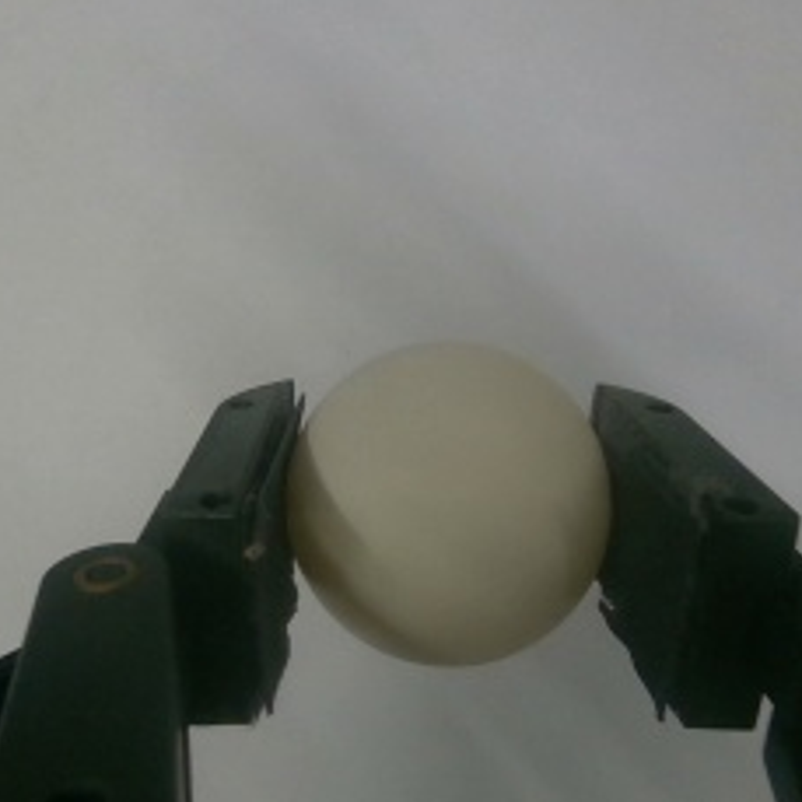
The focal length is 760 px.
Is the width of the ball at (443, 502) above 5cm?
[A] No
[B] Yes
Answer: [A]
